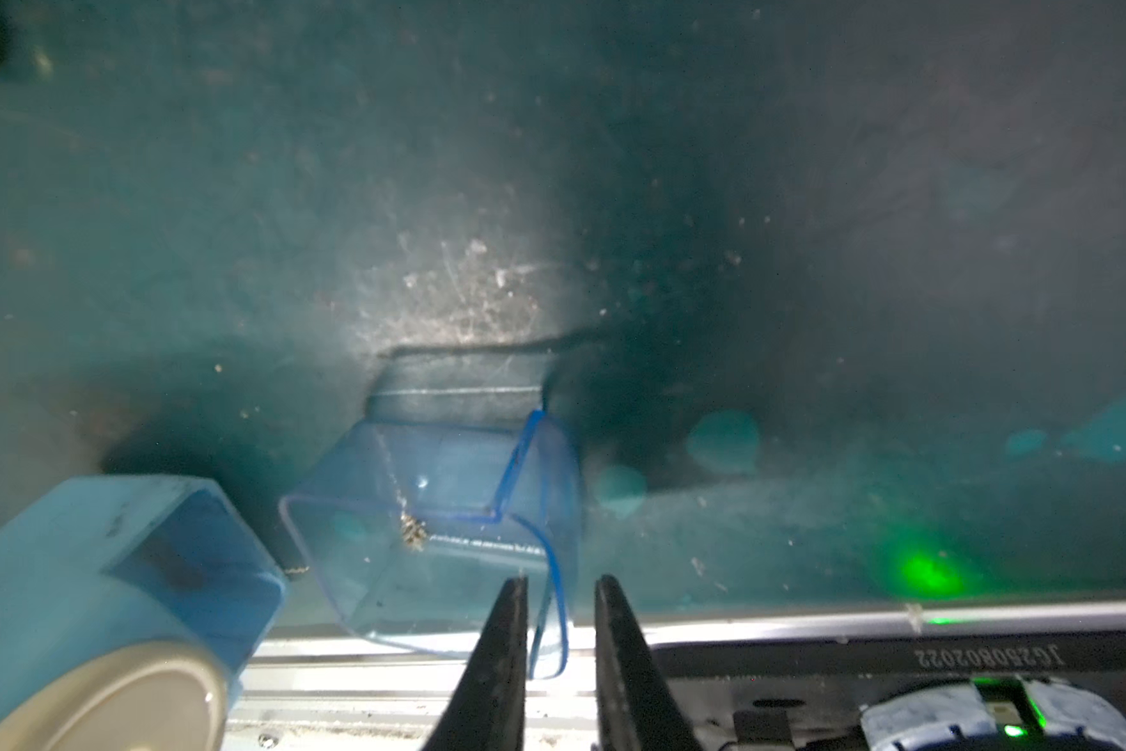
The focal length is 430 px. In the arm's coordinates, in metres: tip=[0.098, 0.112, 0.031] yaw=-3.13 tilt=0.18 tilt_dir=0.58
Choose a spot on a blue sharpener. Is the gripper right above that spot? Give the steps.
Blue sharpener: at (91, 583)
Spot straight below the gripper: (556, 536)
Error right in the picture ≈ -0.098 m
Error up in the picture ≈ 0.007 m (measured parallel to the ground, though from here the point appears below the landing spot)
Picture right, in the arm's axes = (cos(yaw), sin(yaw)) = (cos(-3.13), sin(-3.13)) = (-1.000, -0.012)
Picture up, in the arm's axes = (-sin(yaw), cos(yaw)) = (0.012, -1.000)
Move = error right · picture right + error up · picture up = -0.098 · (-1.000, -0.012) + 0.007 · (0.012, -1.000) = (0.098, -0.006) m
New position = tip + move = (0.098, 0.112) + (0.098, -0.006) = (0.196, 0.106) m
Distance to move = √(0.098² + (-0.006)²) = 0.098 m
Lined up (within 0.02 m)? 0.098 ≥ 0.02, so no
